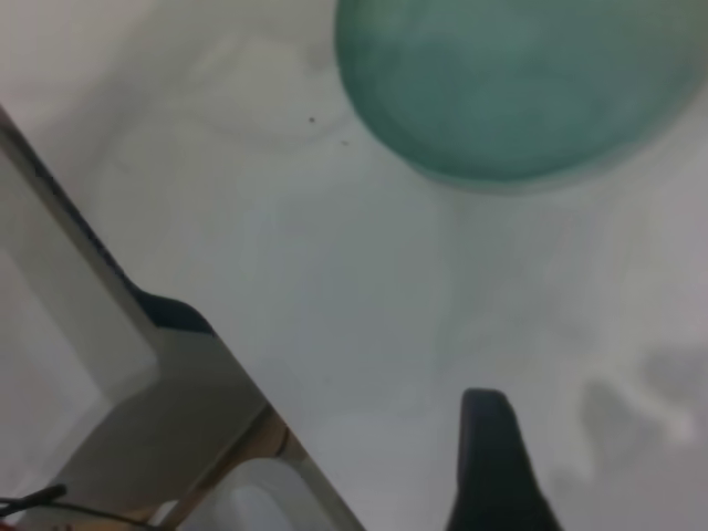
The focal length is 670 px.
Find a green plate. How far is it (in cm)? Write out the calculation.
Location: (510, 87)
Edge pixels: (346, 92), (695, 92)
Size in pixels = 695 − 346 = 349 px
True size ≈ 17.8 cm
Depth = focal length × true size / size in pixels = 670 × 17.8 / 349 = 34.2 cm
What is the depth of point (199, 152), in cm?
44.2
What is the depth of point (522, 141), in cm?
35.1
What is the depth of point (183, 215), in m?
0.438
